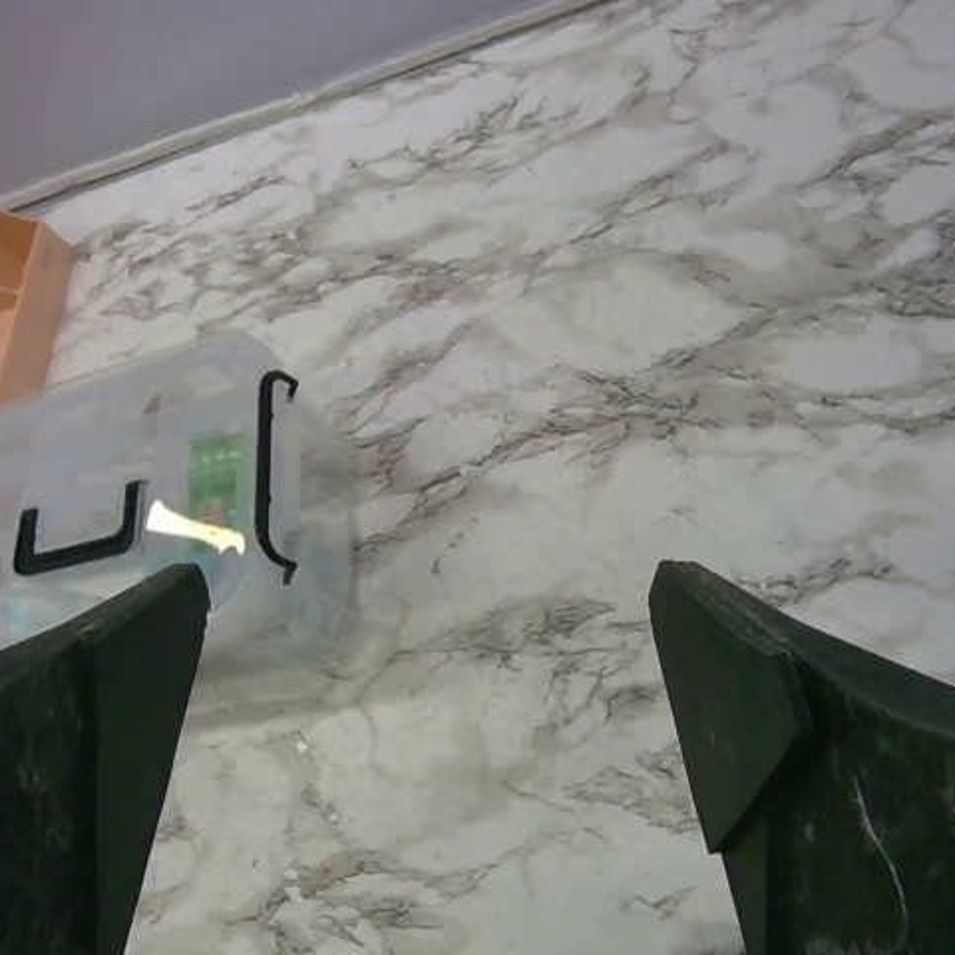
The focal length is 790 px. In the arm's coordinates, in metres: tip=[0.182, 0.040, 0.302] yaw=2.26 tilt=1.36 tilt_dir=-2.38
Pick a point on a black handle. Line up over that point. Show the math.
Black handle: pixel (112, 546)
Spot straight below the gripper: (641, 759)
Offset right in the image: about -0.233 m
Offset up in the image: about 0.100 m
Image right, in the arm's axes = (cos(yaw), sin(yaw)) = (cos(2.26), sin(2.26)) = (-0.636, 0.772)
Image up, in the arm's axes = (-sin(yaw), cos(yaw)) = (-0.772, -0.636)
Move = offset right * image right + offset up * image up = -0.233 * (-0.636, 0.772) + 0.100 * (-0.772, -0.636) = (0.071, -0.243) m
New position = tip + move = (0.182, 0.040) + (0.071, -0.243) = (0.253, -0.203) m
Length of the move = sqrt(0.071^2 + (-0.243)^2) = 0.253 m
Already lined up (within 0.02 m)? 0.253 >= 0.02, so no
